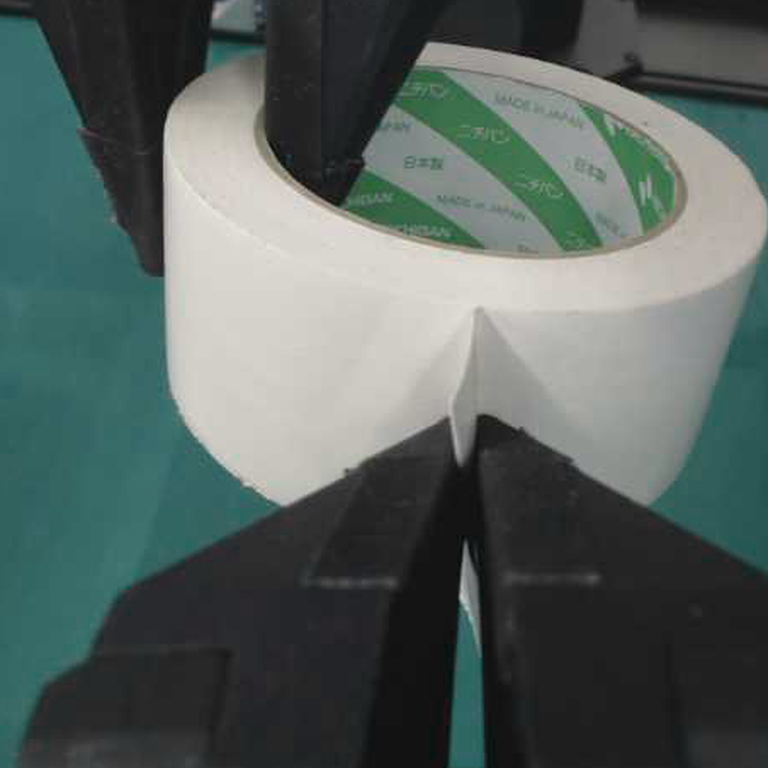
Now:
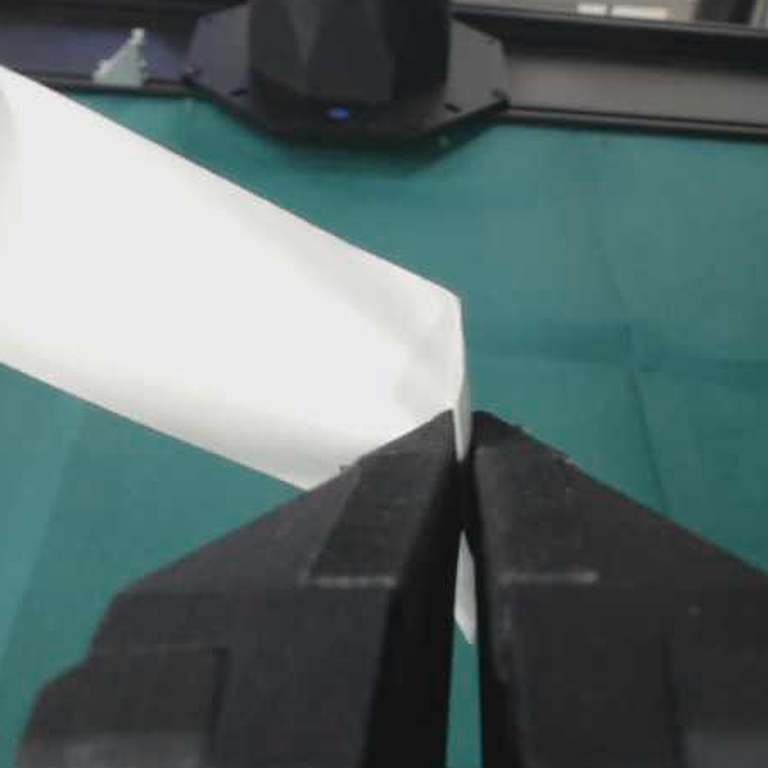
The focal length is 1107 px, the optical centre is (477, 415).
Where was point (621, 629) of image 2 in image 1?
on the gripper
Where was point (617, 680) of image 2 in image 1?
on the gripper
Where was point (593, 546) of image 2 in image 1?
on the gripper
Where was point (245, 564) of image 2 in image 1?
on the gripper
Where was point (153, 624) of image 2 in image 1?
on the gripper
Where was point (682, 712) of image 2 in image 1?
on the gripper
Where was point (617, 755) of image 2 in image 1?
on the gripper
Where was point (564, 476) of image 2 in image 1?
on the gripper
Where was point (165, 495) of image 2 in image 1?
hidden
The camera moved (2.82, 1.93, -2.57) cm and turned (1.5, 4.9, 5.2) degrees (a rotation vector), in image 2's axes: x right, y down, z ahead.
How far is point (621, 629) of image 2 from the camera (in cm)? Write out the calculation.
Same point in image 1: it moves with the camera, so can't triangulate
Estimated depth ~ 8.2 cm
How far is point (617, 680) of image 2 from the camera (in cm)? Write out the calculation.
Same point in image 1: it moves with the camera, so can't triangulate
Estimated depth ~ 7.8 cm
